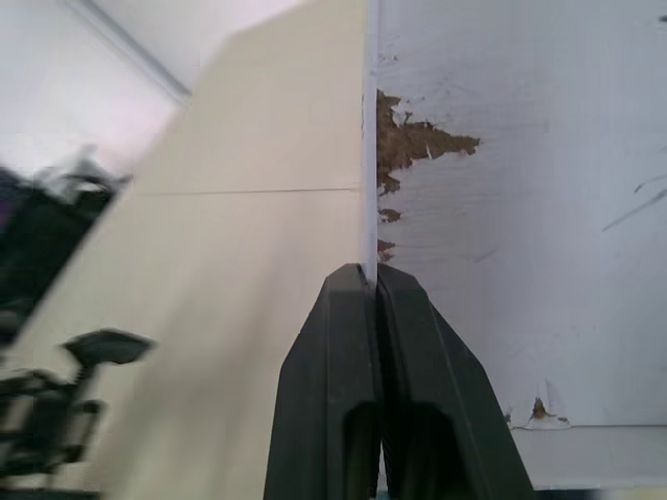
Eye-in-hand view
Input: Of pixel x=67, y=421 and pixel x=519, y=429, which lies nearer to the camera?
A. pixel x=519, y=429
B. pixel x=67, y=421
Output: A. pixel x=519, y=429
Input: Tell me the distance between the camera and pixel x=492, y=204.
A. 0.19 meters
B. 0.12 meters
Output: B. 0.12 meters
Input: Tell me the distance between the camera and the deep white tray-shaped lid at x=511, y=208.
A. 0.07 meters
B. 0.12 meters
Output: B. 0.12 meters
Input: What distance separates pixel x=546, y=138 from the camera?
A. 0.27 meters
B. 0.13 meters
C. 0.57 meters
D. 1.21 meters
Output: B. 0.13 meters
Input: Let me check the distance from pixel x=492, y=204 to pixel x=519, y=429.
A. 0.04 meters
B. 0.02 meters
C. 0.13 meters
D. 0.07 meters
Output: D. 0.07 meters
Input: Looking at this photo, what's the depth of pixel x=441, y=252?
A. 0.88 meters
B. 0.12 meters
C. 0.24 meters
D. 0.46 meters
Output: B. 0.12 meters
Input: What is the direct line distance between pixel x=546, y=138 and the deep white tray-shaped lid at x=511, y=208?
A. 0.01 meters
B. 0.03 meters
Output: B. 0.03 meters
